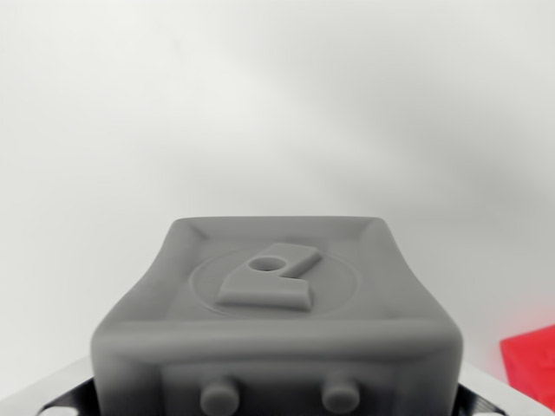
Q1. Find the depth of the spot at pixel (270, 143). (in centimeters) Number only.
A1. 25.7

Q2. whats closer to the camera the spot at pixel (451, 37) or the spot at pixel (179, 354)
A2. spot at pixel (179, 354)

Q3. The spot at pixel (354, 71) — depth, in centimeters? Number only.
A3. 24.6

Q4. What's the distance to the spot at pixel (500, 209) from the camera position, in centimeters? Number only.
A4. 26.8

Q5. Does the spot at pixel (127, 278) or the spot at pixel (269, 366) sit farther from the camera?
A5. spot at pixel (127, 278)

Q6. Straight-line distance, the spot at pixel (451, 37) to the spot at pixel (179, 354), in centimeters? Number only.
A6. 23.4

